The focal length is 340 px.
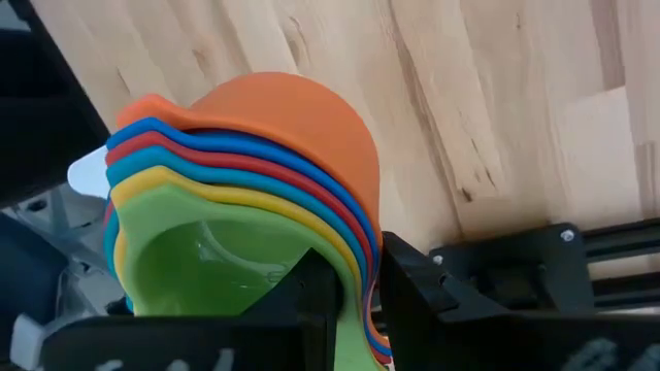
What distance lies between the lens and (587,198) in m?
0.277

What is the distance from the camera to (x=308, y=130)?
0.298 ft

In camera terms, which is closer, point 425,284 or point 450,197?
point 425,284

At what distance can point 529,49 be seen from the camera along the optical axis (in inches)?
9.72

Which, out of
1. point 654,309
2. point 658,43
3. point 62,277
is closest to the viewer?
point 658,43

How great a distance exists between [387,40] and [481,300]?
0.818 feet

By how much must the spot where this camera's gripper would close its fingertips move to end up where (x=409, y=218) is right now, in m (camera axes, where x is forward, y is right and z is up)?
(0.217, 0.069, -0.012)

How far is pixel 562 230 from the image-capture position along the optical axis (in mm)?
273

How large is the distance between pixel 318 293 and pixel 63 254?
1.612 metres

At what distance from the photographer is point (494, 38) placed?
0.820 feet

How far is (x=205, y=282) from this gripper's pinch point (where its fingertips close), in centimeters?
5.5

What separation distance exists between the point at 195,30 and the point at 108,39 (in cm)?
10.2

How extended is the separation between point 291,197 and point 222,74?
27.5cm

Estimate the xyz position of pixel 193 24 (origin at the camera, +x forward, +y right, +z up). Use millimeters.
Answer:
(305, -124, 150)

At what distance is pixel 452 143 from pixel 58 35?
41.3 centimetres

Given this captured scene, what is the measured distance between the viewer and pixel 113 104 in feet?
1.191

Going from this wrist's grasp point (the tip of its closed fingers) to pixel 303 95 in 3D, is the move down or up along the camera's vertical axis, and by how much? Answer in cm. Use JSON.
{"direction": "up", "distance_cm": 4.8}

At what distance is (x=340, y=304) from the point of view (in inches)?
3.56

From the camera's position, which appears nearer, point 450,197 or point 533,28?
point 533,28

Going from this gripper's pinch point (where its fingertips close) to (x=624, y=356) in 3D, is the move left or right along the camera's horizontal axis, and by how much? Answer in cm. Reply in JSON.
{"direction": "right", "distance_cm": 2.2}

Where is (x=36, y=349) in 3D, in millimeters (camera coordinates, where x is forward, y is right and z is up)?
(1167, -1026, -572)

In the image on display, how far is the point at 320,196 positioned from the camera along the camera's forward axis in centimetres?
8.5

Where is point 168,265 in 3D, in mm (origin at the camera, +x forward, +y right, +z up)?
(105, -50, -25)

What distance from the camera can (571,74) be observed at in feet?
0.808

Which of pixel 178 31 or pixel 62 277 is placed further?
pixel 62 277

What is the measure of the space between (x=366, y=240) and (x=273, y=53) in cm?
25.3

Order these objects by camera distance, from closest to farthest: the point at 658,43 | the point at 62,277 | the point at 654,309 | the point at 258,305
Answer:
the point at 258,305 < the point at 658,43 < the point at 654,309 < the point at 62,277
